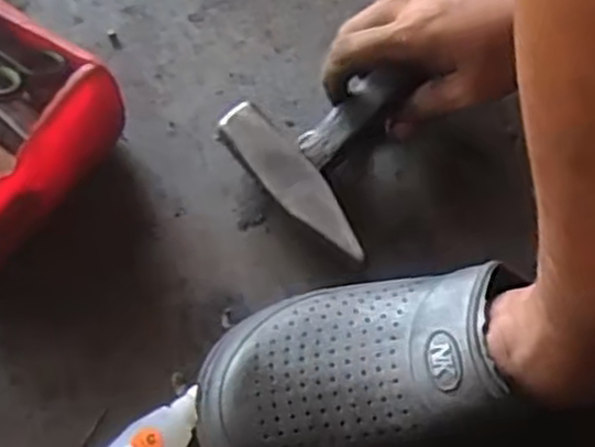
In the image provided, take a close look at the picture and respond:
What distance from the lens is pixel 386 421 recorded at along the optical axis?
403 mm

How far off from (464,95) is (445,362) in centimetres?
16.0

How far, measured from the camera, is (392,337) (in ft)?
1.39

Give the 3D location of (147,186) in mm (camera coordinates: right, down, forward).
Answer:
(-96, -24, 520)

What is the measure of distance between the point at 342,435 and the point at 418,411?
0.04m

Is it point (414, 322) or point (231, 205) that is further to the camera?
point (231, 205)

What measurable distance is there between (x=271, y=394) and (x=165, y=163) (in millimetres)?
187

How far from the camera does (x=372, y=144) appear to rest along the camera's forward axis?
0.53 m

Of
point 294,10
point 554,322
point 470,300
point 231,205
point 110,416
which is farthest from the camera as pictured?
point 294,10

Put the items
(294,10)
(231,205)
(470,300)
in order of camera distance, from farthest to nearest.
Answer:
(294,10), (231,205), (470,300)

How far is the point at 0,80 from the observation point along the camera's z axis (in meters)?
0.49

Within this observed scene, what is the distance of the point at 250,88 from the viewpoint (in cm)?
55.0

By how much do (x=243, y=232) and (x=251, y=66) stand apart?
0.400ft

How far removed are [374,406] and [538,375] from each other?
0.08 m

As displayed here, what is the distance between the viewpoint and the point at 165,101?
541 millimetres

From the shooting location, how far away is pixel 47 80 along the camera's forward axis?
0.50 metres

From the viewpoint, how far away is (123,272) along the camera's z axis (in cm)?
50.0

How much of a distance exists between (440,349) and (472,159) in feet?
0.64

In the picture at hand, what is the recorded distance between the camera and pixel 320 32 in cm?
56.6

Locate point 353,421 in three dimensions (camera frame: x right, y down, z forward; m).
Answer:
(0.028, 0.099, 0.405)

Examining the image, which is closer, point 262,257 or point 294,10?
point 262,257

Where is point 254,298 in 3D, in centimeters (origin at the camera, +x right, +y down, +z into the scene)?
(-2.6, 4.5, 49.0)

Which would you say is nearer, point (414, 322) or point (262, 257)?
point (414, 322)
